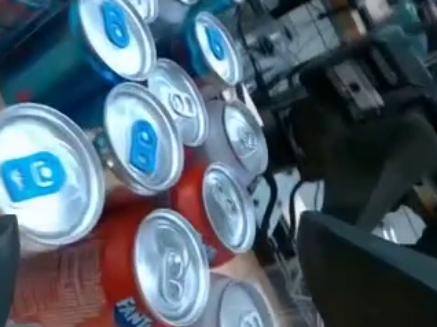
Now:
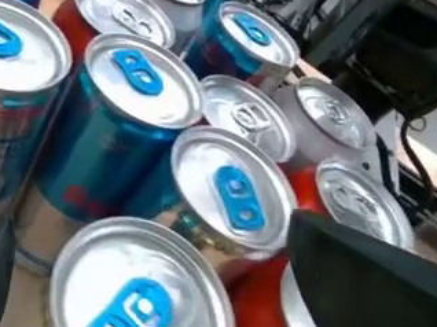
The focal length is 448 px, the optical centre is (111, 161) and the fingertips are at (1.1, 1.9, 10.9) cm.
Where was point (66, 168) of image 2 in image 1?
[27, 72]
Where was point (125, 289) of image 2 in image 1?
[37, 155]
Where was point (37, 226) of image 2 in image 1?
out of view
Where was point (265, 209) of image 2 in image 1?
[158, 164]
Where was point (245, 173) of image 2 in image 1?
[155, 133]
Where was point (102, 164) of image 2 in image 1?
[55, 81]
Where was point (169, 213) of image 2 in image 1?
[90, 132]
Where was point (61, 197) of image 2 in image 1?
[12, 93]
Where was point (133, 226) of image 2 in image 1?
[60, 120]
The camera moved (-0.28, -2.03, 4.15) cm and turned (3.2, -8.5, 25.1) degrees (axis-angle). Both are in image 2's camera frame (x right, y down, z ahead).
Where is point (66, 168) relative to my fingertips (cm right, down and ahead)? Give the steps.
In image 1: (27, 72)
Lens distortion: small
Corrected for the turn = (27, 72) rotated by (-3.2, 8.5, -25.1) degrees = (69, 127)
Disparity in y = 127 - 168 = -41 px
Pixels from centre = 127 - 161 = -34 px
Depth = (focal length * move down - pixels from centre * move ahead) / disparity = (448 * (-2.03) - (-34) * 4.15) / (-41) = (-909.44 - (-141.1)) / (-41) = -768.34 / (-41) = 18.7 cm
Right of the camera = (x - centre x) * depth / focal length = (66 - 111) * 18.7 / 448 = -1.9 cm
Down from the camera = (y - centre y) * depth / focal length = (168 - 161) * 18.7 / 448 = 0.3 cm
Offset = (right, down, depth) - fingertips = (-1.9, 0.3, 18.7) - (1.1, 1.9, 10.9) = (-3.0, -1.6, 7.8) cm
Between the fingers? no
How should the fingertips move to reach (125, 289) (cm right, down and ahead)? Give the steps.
In image 1: (37, 155)
Lens distortion: small
Corrected for the turn = (37, 155) rotated by (-3.2, 8.5, -25.1) degrees = (112, 197)
Disparity in y = 197 - 289 = -92 px
Pixels from centre = 197 - 161 = 36 px
Depth = (focal length * move down - pixels from centre * move ahead) / disparity = (448 * (-2.03) - 36 * 4.15) / (-92) = (-909.44 - 149.4) / (-92) = -1058.84 / (-92) = 11.5 cm
Right of the camera = (x - centre x) * depth / focal length = (125 - 111) * 11.5 / 448 = 0.4 cm
Down from the camera = (y - centre y) * depth / focal length = (289 - 161) * 11.5 / 448 = 3.3 cm
Offset = (right, down, depth) - fingertips = (0.4, 3.3, 11.5) - (1.1, 1.9, 10.9) = (-0.7, 1.4, 0.6) cm
Between the fingers? maybe
